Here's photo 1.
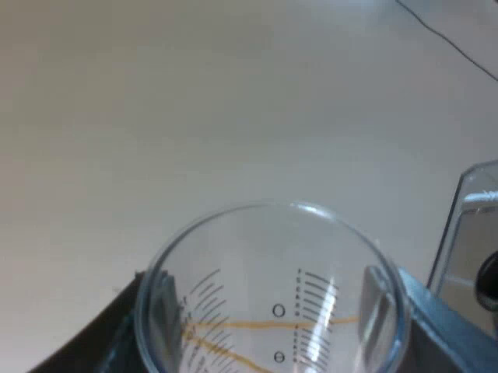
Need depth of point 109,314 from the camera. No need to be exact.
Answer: Approx. 92 mm
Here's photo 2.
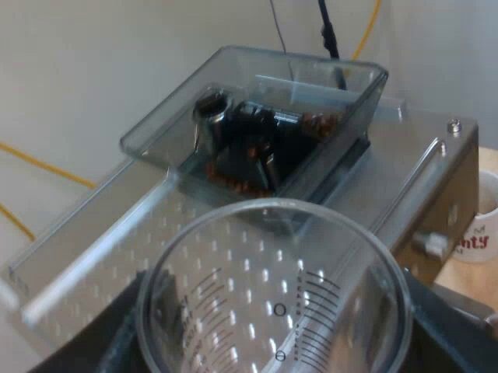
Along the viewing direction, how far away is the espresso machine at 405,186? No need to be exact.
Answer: Approx. 319 mm
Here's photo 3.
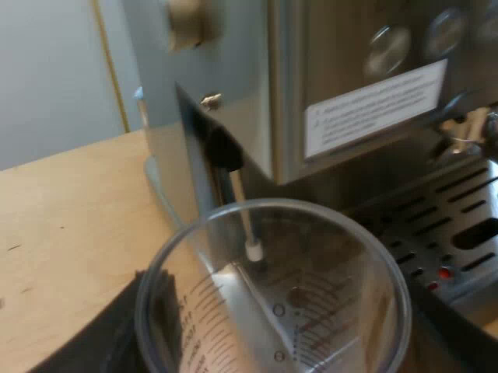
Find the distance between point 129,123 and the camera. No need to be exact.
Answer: Approx. 1056 mm
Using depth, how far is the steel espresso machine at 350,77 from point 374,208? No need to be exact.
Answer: Approx. 261 mm
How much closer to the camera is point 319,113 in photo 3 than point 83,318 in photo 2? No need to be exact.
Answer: 145 mm
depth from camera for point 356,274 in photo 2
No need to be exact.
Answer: Approx. 114 mm
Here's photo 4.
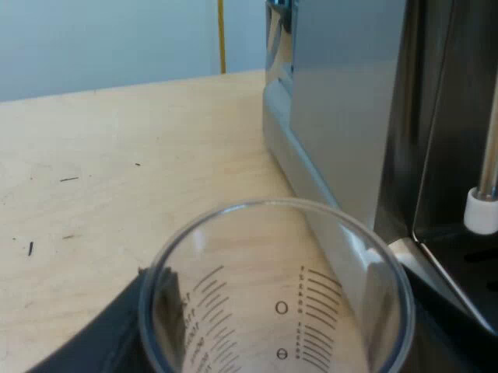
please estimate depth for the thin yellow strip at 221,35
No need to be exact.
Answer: Approx. 839 mm
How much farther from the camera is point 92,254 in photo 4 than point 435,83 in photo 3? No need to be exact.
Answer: 79 mm
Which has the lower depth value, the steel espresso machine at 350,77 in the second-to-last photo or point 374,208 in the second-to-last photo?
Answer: The steel espresso machine at 350,77 in the second-to-last photo
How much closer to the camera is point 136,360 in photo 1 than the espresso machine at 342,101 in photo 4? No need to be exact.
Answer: 128 mm
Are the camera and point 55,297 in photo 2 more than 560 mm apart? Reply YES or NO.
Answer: NO
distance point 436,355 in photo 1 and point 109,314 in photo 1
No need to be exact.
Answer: Approx. 60 mm
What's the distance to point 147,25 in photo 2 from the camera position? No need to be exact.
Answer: Approx. 1000 mm
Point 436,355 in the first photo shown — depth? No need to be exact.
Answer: Approx. 78 mm
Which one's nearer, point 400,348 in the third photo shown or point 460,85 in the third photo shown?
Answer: Point 400,348 in the third photo shown
